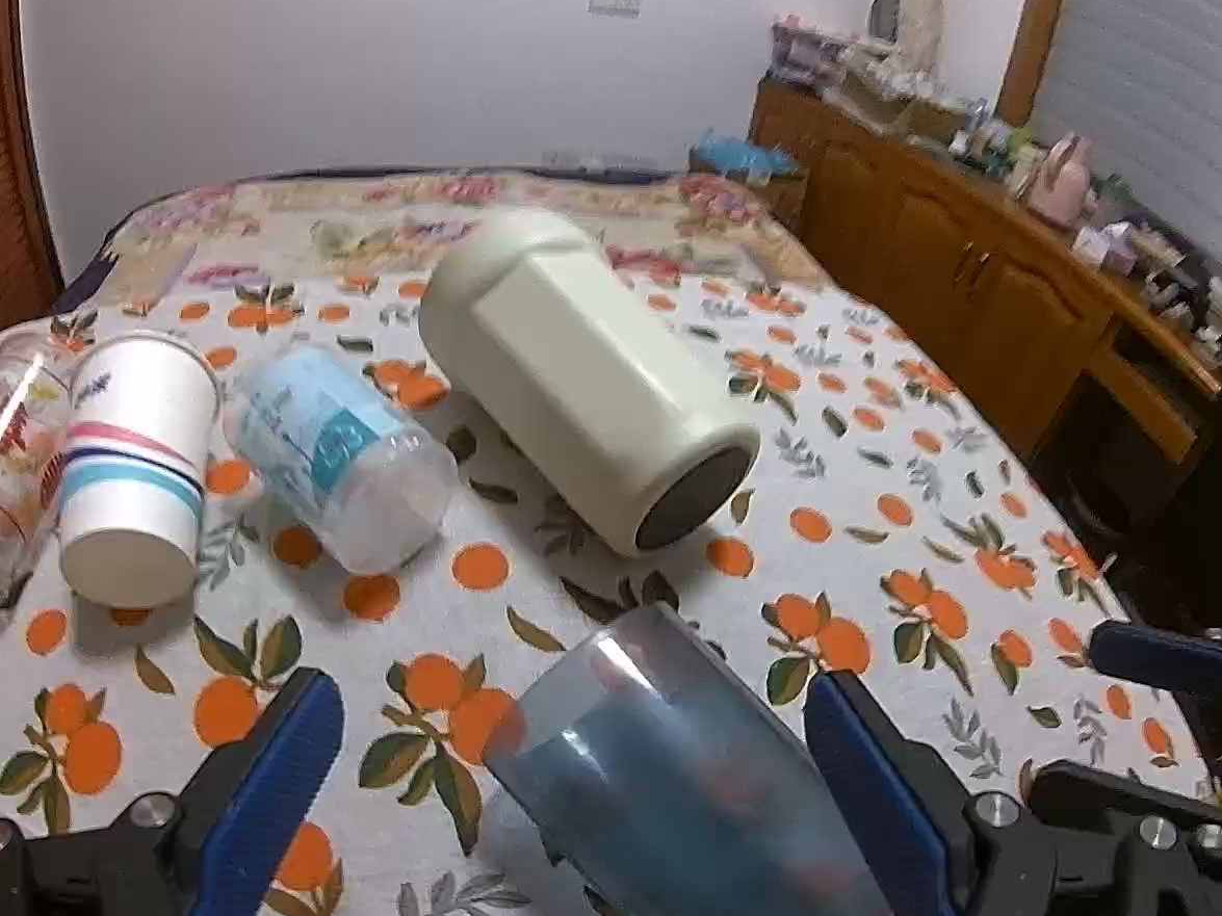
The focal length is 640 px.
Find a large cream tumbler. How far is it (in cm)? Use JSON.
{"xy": [582, 393], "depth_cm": 21.2}
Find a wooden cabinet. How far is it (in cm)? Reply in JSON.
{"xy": [998, 297], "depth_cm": 118.7}
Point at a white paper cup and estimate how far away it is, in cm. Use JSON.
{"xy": [139, 469], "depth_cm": 17.2}
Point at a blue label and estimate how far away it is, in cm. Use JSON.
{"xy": [342, 462], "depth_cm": 18.9}
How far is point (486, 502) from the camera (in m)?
0.25
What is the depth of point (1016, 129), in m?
1.32
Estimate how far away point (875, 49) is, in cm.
153.7
